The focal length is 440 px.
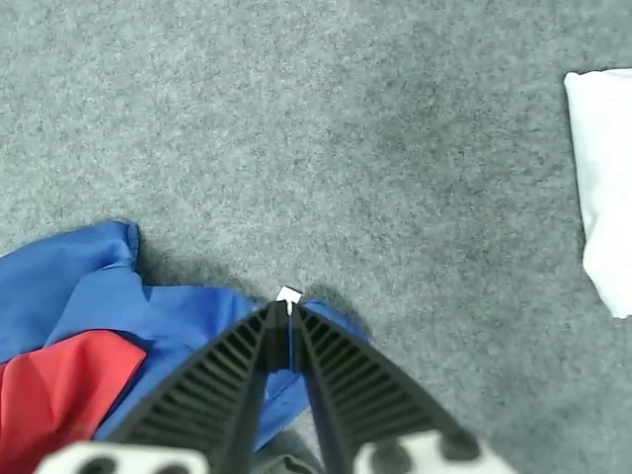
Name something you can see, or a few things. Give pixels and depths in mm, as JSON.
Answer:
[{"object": "blue shirt", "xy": [189, 307], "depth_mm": 272}]

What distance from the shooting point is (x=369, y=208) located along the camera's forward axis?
0.29m

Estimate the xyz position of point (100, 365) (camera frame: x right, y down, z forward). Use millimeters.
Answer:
(-129, 77, 269)

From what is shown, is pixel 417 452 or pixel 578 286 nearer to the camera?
pixel 417 452

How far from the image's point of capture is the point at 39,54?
33.4 cm

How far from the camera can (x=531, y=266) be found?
10.78 inches

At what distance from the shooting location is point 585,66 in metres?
0.28

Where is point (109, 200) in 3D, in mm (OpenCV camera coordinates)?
(-146, -26, 318)

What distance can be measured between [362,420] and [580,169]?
253 mm

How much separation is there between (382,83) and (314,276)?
13.5cm

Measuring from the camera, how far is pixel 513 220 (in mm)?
277

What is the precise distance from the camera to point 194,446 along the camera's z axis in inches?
3.10

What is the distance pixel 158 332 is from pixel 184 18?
219mm

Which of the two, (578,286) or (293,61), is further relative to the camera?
(293,61)

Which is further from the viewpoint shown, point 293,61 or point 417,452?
point 293,61

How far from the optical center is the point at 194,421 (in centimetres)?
8.5

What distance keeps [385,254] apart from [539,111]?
0.13 m

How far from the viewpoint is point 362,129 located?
0.29m
